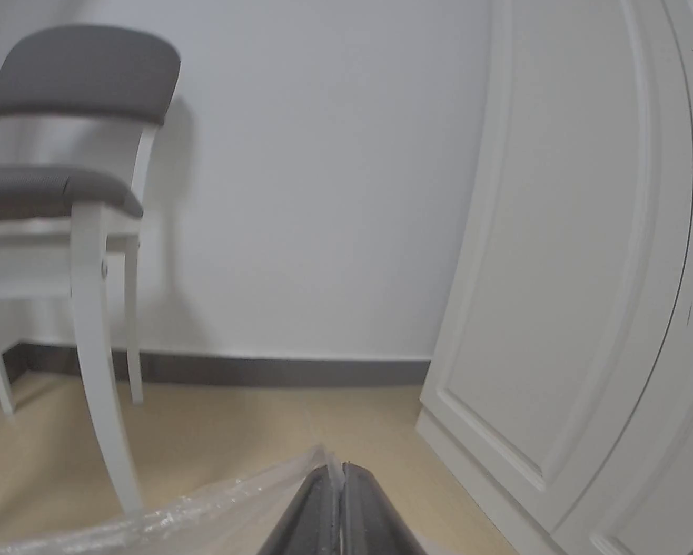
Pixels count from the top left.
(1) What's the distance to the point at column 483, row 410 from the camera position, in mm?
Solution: 423 mm
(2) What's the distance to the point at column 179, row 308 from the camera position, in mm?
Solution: 579 mm
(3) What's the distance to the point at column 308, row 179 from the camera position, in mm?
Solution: 635 mm
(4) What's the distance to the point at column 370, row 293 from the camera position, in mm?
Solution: 743 mm
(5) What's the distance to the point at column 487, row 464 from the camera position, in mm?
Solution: 376 mm
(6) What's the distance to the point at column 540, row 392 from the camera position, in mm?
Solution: 333 mm
